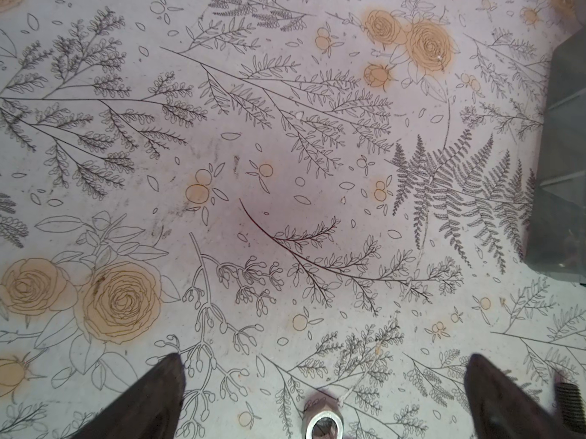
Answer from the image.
Ignoring sideways offset, the silver nut @ (x=325, y=426) is ahead of the fingertips along the tool axis by 0.036 m.
Aligning the fingers with the silver nut @ (x=325, y=426), as seen in the wrist camera, takes a vertical move of 0.097 m down.
